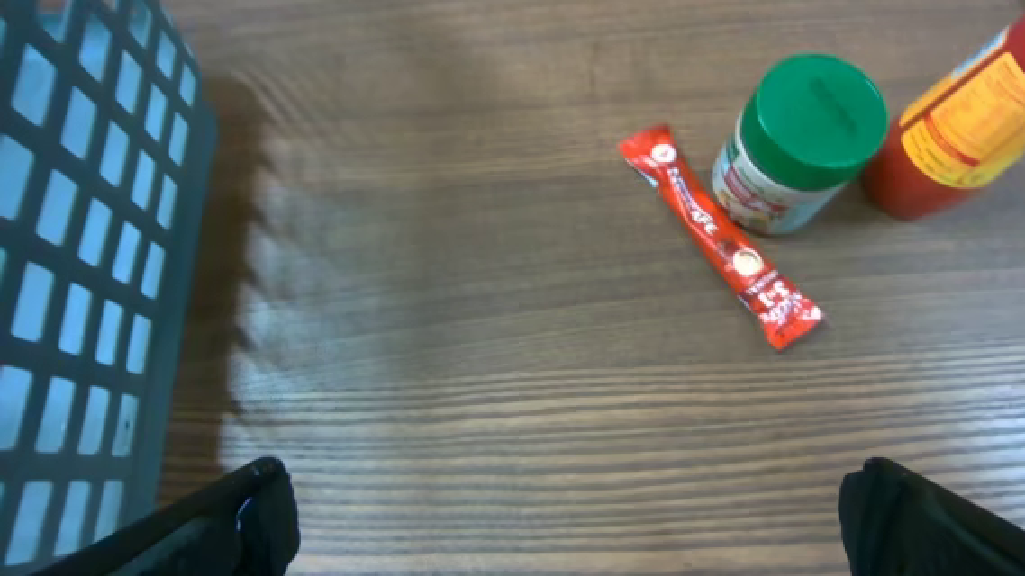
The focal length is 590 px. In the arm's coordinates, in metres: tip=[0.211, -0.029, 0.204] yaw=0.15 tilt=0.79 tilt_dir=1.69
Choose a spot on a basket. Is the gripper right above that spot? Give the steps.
Basket: at (105, 116)
Going straight down, the gripper lands at: (561, 485)
Offset right in the image ≈ -0.194 m
Offset up in the image ≈ 0.145 m
Image right, in the arm's axes = (cos(yaw), sin(yaw)) = (cos(0.15), sin(0.15)) = (0.989, 0.149)
Image up, in the arm's axes = (-sin(yaw), cos(yaw)) = (-0.149, 0.989)
Move = offset right × image right + offset up × image up = -0.194 × (0.989, 0.149) + 0.145 × (-0.149, 0.989) = (-0.213, 0.114) m
Target = tip + move = (0.211, -0.029) + (-0.213, 0.114) = (-0.002, 0.085) m
Length of the move = √((-0.213)² + 0.114²) = 0.242 m
Lined up (within 0.02 m)? 0.242 ≥ 0.02, so no
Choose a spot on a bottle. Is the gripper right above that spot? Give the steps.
Bottle: at (1015, 90)
Going straight down, the gripper lands at: (561, 485)
Offset right in the image ≈ 0.197 m
Offset up in the image ≈ 0.165 m
Image right, in the arm's axes = (cos(yaw), sin(yaw)) = (cos(0.15), sin(0.15)) = (0.989, 0.149)
Image up, in the arm's axes = (-sin(yaw), cos(yaw)) = (-0.149, 0.989)
Move = offset right × image right + offset up × image up = 0.197 × (0.989, 0.149) + 0.165 × (-0.149, 0.989) = (0.170, 0.193) m
Target = tip + move = (0.211, -0.029) + (0.170, 0.193) = (0.381, 0.164) m
Length of the move = √(0.170² + 0.193²) = 0.257 m
Lined up (within 0.02 m)? 0.257 ≥ 0.02, so no
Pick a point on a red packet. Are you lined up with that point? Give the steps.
Red packet: at (786, 310)
Going straight down, the gripper lands at: (561, 485)
Offset right in the image ≈ 0.122 m
Offset up in the image ≈ 0.093 m
Image right, in the arm's axes = (cos(yaw), sin(yaw)) = (cos(0.15), sin(0.15)) = (0.989, 0.149)
Image up, in the arm's axes = (-sin(yaw), cos(yaw)) = (-0.149, 0.989)
Move = offset right × image right + offset up × image up = 0.122 × (0.989, 0.149) + 0.093 × (-0.149, 0.989) = (0.107, 0.110) m
Target = tip + move = (0.211, -0.029) + (0.107, 0.110) = (0.318, 0.081) m
Length of the move = √(0.107² + 0.110²) = 0.153 m
Lined up (within 0.02 m)? 0.153 ≥ 0.02, so no
